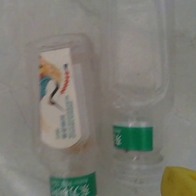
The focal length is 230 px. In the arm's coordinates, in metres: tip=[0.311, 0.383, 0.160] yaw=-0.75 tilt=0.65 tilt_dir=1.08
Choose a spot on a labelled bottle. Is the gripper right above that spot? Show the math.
Labelled bottle: at (62, 126)
Where the gripper would land: (92, 156)
Error right in the picture ≈ -0.022 m
Error up in the picture ≈ 0.022 m
Picture right, in the arm's axes = (cos(yaw), sin(yaw)) = (cos(-0.75), sin(-0.75)) = (0.732, -0.682)
Picture up, in the arm's axes = (-sin(yaw), cos(yaw)) = (0.682, 0.732)
Move = error right · picture right + error up · picture up = -0.022 · (0.732, -0.682) + 0.022 · (0.682, 0.732) = (-0.001, 0.031) m
New position = tip + move = (0.311, 0.383) + (-0.001, 0.031) = (0.310, 0.414) m
Length of the move = √((-0.001)² + 0.031²) = 0.031 m
Lined up (within 0.02 m)? 0.031 ≥ 0.02, so no
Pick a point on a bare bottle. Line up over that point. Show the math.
Bare bottle: at (138, 67)
Where the gripper would land: (92, 156)
Error right in the picture ≈ 0.036 m
Error up in the picture ≈ 0.065 m
Picture right, in the arm's axes = (cos(yaw), sin(yaw)) = (cos(-0.75), sin(-0.75)) = (0.732, -0.682)
Picture up, in the arm's axes = (-sin(yaw), cos(yaw)) = (0.682, 0.732)
Move = error right · picture right + error up · picture up = 0.036 · (0.732, -0.682) + 0.065 · (0.682, 0.732) = (0.071, 0.023) m
New position = tip + move = (0.311, 0.383) + (0.071, 0.023) = (0.382, 0.406) m
Length of the move = √(0.071² + 0.023²) = 0.075 m
Lined up before the move (within 0.02 m)? 0.075 ≥ 0.02, so no
